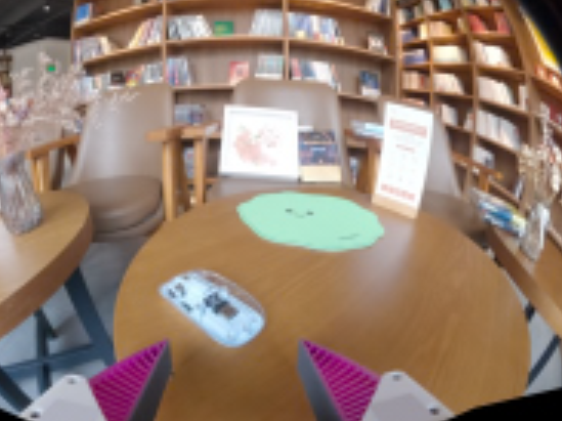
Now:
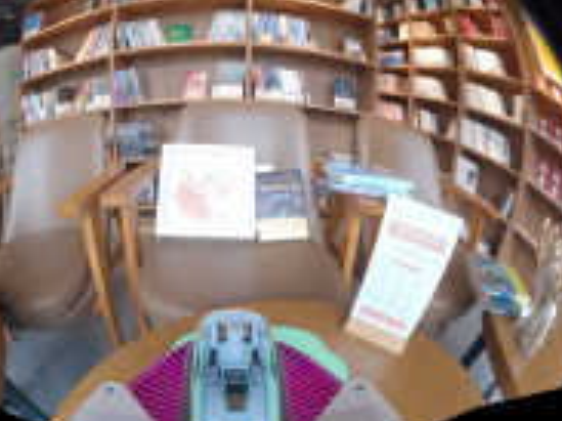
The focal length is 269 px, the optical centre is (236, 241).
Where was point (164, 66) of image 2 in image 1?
[210, 56]
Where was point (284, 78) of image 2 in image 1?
[317, 69]
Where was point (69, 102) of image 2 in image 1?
[121, 85]
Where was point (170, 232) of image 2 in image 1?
[231, 170]
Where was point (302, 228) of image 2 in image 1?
[336, 174]
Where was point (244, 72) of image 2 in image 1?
[282, 63]
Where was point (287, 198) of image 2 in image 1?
[323, 150]
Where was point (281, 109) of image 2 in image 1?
[316, 86]
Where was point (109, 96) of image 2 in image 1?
[161, 80]
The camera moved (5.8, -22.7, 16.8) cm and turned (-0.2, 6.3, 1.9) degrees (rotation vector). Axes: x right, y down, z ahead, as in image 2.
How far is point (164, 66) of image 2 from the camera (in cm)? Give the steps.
Same point in image 1: (210, 56)
Lens distortion: too large to triangulate
Estimated depth ~ 156.7 cm
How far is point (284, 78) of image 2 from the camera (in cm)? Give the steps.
Same point in image 1: (317, 69)
Lens distortion: too large to triangulate
Estimated depth ~ 146.1 cm
